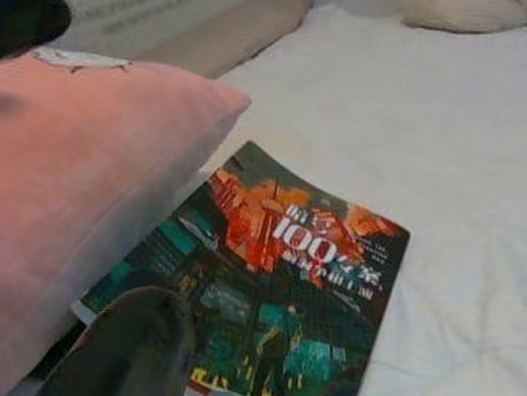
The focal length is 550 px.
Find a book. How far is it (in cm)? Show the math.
Position in the image: (283, 268)
Opposite edges: (150, 234), (368, 357)
Apparent span = sqrt((368 - 150)^2 + (357 - 234)^2) = 250 px
Actual span ≈ 14.4 cm
Depth = focal length * actual span / apparent span = 550 * 14.4 / 250 = 31.7 cm
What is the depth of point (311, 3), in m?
1.251
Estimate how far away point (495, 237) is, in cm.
43.8
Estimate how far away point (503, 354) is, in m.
0.330
